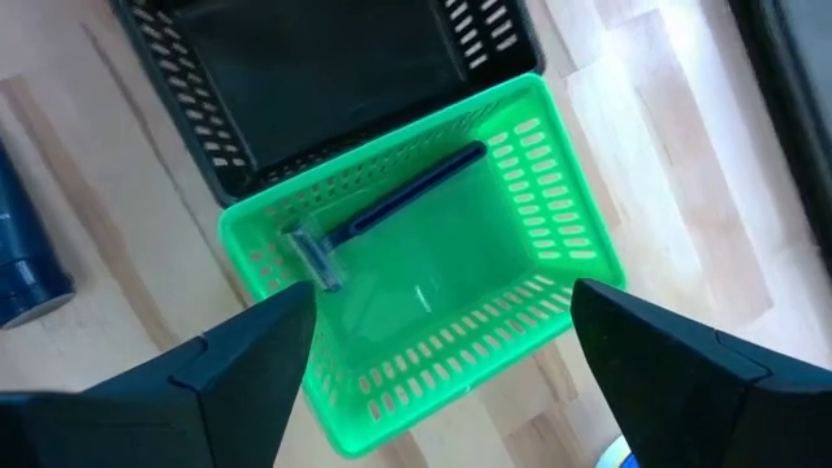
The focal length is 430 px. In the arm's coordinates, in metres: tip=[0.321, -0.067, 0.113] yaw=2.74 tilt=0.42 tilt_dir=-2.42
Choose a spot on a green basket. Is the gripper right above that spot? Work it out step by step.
Green basket: pixel (449, 306)
Going straight down, the gripper lands at: (389, 272)
Gap right in the image ≈ 0.035 m
Gap up in the image ≈ -0.020 m
Image right, in the arm's axes = (cos(yaw), sin(yaw)) = (cos(2.74), sin(2.74)) = (-0.920, 0.391)
Image up, in the arm's axes = (-sin(yaw), cos(yaw)) = (-0.391, -0.920)
Move = gap right × image right + gap up × image up = 0.035 × (-0.920, 0.391) + (-0.020) × (-0.391, -0.920) = (-0.024, 0.032) m
New position = tip + move = (0.321, -0.067) + (-0.024, 0.032) = (0.297, -0.035) m
Distance to move = √((-0.024)² + 0.032²) = 0.040 m
Lined up (within 0.02 m)? 0.040 ≥ 0.02, so no
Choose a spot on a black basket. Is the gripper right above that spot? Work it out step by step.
Black basket: pixel (290, 78)
Going straight down, the gripper lands at: (389, 272)
Gap right in the image ≈ -0.053 m
Gap up in the image ≈ 0.100 m
Image right, in the arm's axes = (cos(yaw), sin(yaw)) = (cos(2.74), sin(2.74)) = (-0.920, 0.391)
Image up, in the arm's axes = (-sin(yaw), cos(yaw)) = (-0.391, -0.920)
Move = gap right × image right + gap up × image up = -0.053 × (-0.920, 0.391) + 0.100 × (-0.391, -0.920) = (0.010, -0.113) m
New position = tip + move = (0.321, -0.067) + (0.010, -0.113) = (0.331, -0.180) m
Distance to move = √(0.010² + (-0.113)²) = 0.113 m
Lined up (within 0.02 m)? 0.113 ≥ 0.02, so no
